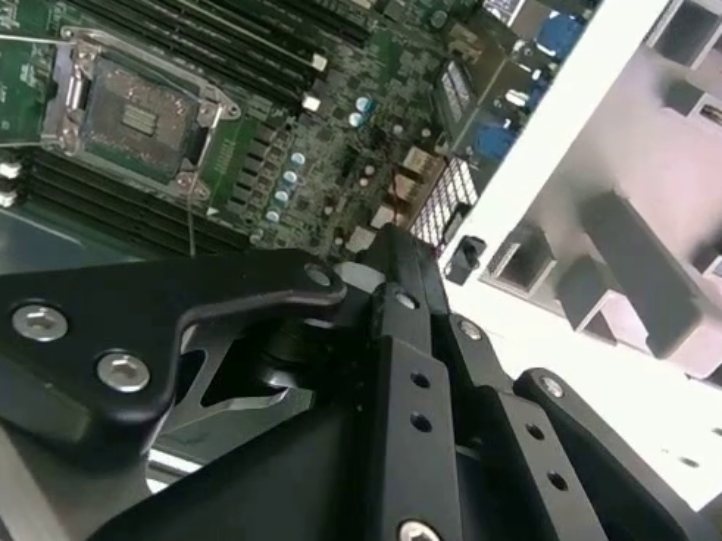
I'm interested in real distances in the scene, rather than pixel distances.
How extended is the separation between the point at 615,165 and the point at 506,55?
0.578 feet

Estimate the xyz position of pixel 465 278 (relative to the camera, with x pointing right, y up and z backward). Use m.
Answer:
(0.038, -0.003, -0.211)

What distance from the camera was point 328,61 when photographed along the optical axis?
1.041ft

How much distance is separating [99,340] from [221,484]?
24 millimetres

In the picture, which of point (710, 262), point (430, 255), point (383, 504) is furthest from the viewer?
point (710, 262)

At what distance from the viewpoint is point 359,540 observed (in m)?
0.062

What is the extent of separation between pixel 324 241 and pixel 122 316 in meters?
0.298

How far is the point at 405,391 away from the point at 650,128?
32.2 cm

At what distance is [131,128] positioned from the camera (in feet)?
1.114

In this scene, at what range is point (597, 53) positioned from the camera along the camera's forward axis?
0.171 meters

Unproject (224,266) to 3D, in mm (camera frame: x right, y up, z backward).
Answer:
(-24, 1, -101)

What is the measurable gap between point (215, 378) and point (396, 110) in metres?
0.256

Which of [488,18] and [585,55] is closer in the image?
[585,55]

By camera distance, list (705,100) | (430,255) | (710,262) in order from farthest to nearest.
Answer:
(710,262) > (705,100) > (430,255)

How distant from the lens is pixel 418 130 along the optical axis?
0.335 metres

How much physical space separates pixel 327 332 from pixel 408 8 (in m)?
0.248

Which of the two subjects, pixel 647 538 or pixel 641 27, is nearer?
pixel 647 538

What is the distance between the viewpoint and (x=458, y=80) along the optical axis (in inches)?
10.60

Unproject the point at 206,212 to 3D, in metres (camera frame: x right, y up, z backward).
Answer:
(-0.098, 0.036, -0.368)

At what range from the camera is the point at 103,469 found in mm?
69

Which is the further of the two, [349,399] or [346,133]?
[346,133]

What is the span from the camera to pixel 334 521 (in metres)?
0.069

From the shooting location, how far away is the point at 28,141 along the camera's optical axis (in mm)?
349
